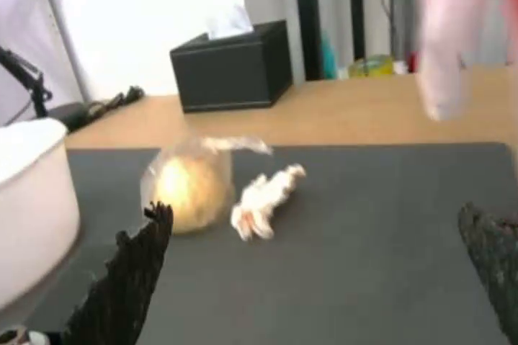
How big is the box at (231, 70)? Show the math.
Actual size: about 21.7 cm
Edges: (177, 81), (289, 60)
Apparent size = sqrt((289 - 177)^2 + (81 - 60)^2) = 114 px
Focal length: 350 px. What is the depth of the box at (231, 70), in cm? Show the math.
Depth = focal length * actual size / apparent size = 350 * 21.7 / 114 = 66.6 cm
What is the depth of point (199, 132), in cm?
58.9
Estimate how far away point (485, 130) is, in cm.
41.4
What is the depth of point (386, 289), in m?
0.264
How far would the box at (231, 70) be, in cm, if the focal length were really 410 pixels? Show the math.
Depth = focal length * actual size / apparent size = 410 * 21.7 / 114 = 78.0 cm
